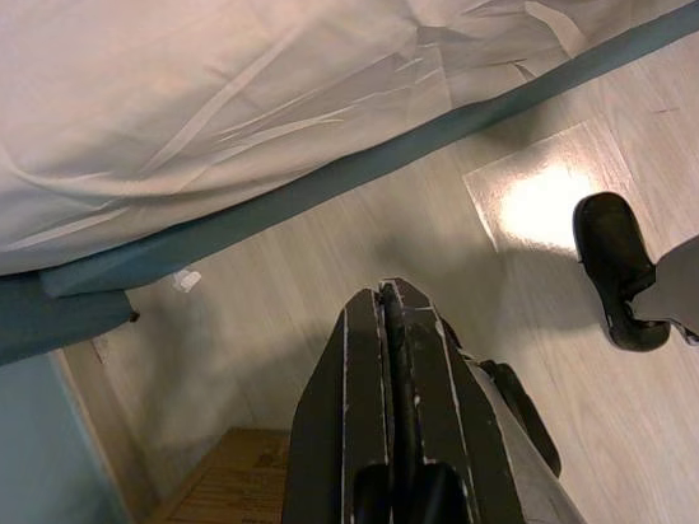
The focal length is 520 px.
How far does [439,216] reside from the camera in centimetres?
65.6

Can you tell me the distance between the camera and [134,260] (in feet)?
1.742

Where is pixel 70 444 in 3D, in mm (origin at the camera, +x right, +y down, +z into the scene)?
(-371, 243, 692)

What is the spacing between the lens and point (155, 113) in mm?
298

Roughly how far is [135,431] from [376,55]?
2.232ft

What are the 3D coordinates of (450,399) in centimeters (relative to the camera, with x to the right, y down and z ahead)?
(1.4, 1.9, 7.3)

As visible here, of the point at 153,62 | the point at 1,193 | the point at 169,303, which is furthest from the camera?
the point at 169,303

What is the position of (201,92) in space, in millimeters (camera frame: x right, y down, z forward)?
(-84, -97, 294)

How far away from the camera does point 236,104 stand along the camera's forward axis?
30.6 cm

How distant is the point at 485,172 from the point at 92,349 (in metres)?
0.600

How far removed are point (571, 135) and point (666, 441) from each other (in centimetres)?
39.7

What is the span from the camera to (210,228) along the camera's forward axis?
536mm

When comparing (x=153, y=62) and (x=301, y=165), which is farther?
(x=301, y=165)

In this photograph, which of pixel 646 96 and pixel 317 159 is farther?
pixel 646 96

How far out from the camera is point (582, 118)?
0.627 m

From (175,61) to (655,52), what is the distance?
584mm

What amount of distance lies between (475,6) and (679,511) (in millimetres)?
676

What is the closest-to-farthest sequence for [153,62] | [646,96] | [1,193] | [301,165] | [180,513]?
[153,62]
[1,193]
[301,165]
[180,513]
[646,96]

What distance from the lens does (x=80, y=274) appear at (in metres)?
0.523

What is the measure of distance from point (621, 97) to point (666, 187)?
12.2cm

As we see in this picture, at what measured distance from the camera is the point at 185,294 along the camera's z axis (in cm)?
72.1

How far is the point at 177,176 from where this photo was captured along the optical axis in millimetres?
354

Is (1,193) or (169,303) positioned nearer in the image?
(1,193)
